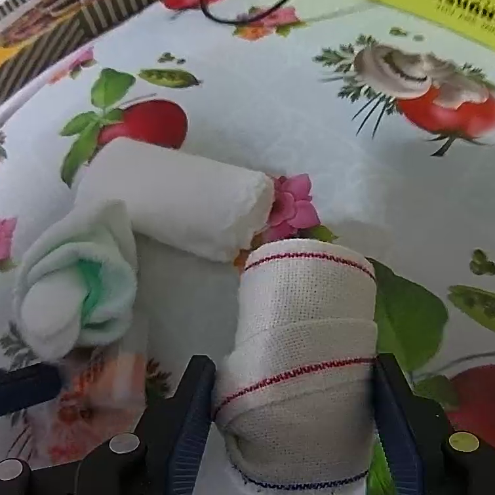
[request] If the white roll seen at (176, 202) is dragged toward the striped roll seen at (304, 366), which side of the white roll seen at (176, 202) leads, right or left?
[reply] Right
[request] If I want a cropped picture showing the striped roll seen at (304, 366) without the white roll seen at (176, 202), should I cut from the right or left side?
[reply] Left
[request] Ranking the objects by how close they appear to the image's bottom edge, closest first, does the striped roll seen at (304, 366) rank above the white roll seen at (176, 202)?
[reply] Yes
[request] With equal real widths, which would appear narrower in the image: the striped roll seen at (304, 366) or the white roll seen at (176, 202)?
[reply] The white roll
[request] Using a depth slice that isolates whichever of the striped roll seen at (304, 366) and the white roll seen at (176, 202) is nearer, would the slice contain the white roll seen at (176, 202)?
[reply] No
